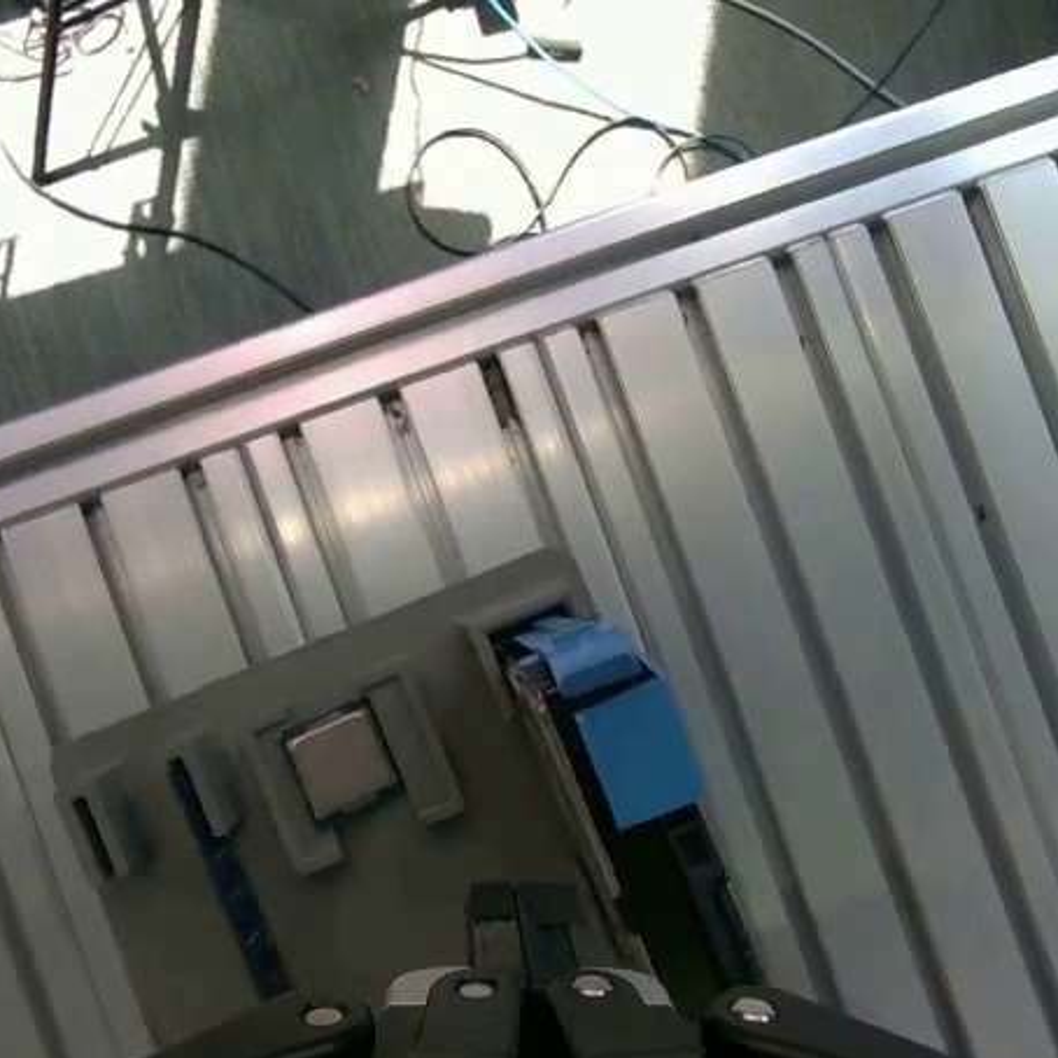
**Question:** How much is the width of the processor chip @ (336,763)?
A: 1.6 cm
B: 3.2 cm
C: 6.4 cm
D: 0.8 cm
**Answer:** B

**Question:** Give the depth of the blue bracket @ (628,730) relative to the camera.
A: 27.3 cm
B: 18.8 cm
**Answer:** B

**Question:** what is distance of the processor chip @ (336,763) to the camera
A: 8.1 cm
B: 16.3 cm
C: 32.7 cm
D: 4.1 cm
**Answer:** C

